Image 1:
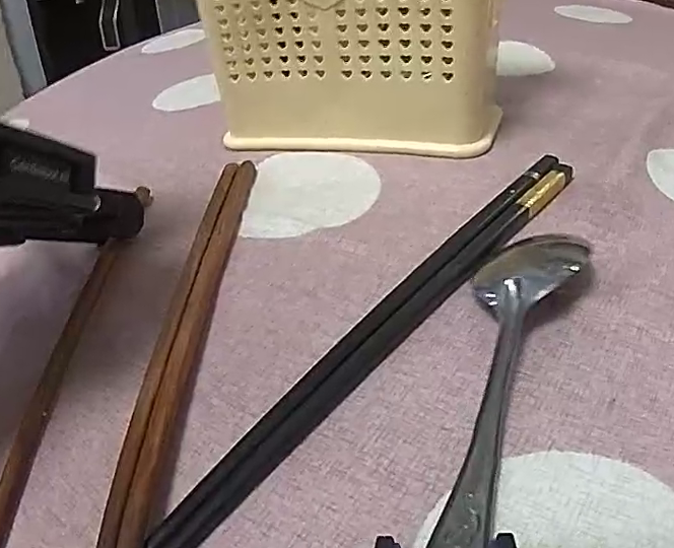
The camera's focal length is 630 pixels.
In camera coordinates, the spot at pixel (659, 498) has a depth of 12.2 centimeters.
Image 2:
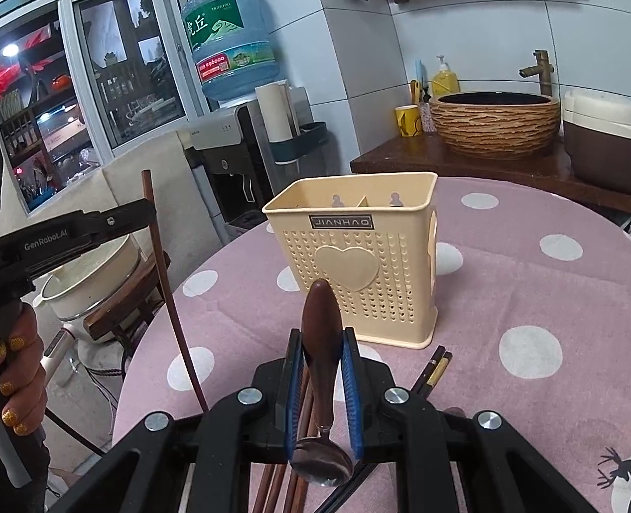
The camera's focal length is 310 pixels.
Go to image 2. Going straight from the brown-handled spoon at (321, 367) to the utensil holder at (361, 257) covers 13.9 centimeters.
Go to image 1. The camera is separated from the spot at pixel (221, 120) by 34.8 centimeters.
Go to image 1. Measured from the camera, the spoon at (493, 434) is 14.3 centimeters away.
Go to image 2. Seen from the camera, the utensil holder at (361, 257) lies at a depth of 24.3 centimeters.
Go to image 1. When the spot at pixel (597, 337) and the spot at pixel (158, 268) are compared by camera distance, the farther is the spot at pixel (158, 268).
